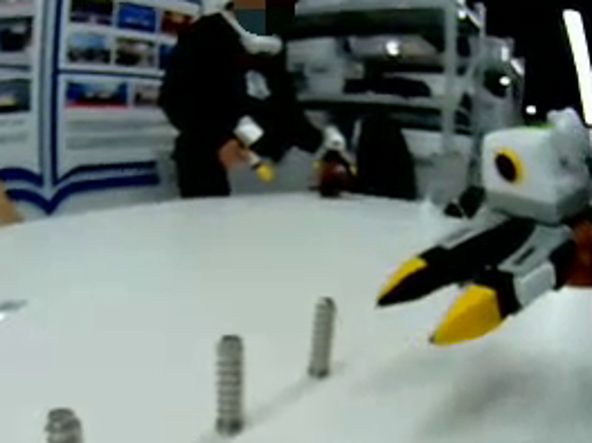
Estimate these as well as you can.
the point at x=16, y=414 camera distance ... 24.2 cm
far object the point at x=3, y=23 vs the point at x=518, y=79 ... the point at x=518, y=79
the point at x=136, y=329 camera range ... 39.6 cm
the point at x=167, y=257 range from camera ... 67.1 cm
